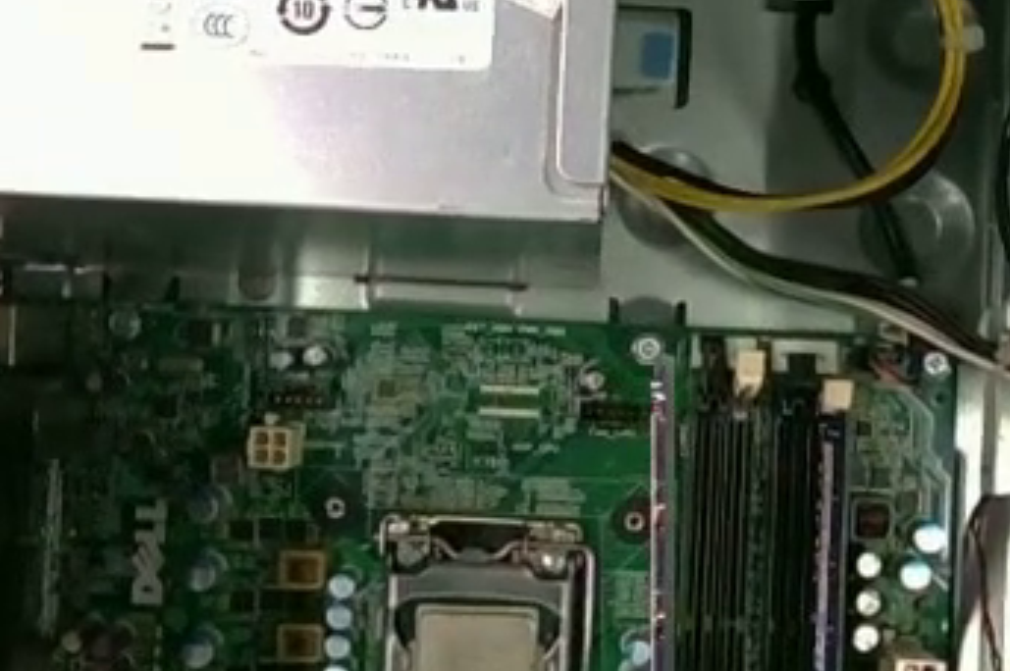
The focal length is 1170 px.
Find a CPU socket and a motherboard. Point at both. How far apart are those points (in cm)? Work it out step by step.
CPU socket: at (490, 595), depth ≈ 28.8 cm
Motherboard: at (363, 554), depth ≈ 29.3 cm
Offset across the image ≈ 3.4 cm
Depth offset = 29.3 - 28.8 = 0.5 cm
Straight-line distance = √(offset across the image² + depth offset²) = √(3.4² + 0.5²) = 3.4 cm
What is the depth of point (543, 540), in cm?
29.1
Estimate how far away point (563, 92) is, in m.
0.154
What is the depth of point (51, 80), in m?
0.154
